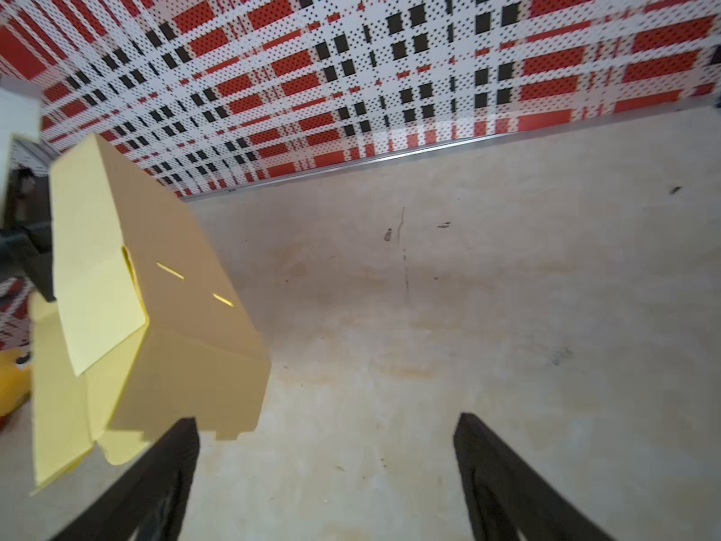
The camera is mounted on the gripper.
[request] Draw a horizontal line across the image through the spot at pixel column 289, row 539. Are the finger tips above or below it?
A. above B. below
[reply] A.
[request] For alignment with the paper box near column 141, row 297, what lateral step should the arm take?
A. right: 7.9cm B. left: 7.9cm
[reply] B.
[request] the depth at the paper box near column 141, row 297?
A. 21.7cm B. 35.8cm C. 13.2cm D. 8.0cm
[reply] C.
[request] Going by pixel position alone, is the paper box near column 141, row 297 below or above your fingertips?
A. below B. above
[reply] B.
